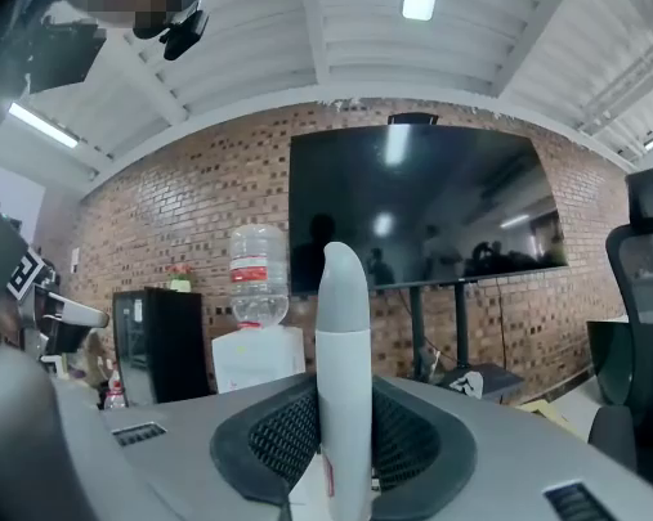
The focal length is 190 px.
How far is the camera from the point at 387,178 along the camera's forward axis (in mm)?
727

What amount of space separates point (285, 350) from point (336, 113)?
161.1cm

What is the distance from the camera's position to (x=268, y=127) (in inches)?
53.73

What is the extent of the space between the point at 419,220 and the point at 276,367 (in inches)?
30.08

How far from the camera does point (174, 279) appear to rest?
1.108 m

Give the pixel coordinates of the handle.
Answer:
(344, 326)

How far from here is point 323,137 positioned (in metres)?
0.810

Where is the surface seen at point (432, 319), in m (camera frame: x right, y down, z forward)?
(0.602, 0.339, 0.983)

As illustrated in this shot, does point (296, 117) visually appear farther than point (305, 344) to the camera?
Yes

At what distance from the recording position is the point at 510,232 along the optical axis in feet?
1.983

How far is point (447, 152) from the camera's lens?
2.299 feet

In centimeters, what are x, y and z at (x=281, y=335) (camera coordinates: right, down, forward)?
(-18.5, 29.8, 74.7)

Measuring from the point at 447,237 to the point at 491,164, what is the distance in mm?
458

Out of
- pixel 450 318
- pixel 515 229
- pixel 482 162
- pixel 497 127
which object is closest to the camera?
pixel 515 229

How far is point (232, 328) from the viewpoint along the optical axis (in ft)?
3.696

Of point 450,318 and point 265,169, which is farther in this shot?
point 265,169

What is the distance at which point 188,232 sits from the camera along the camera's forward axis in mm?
1292

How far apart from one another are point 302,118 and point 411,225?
1.281 metres
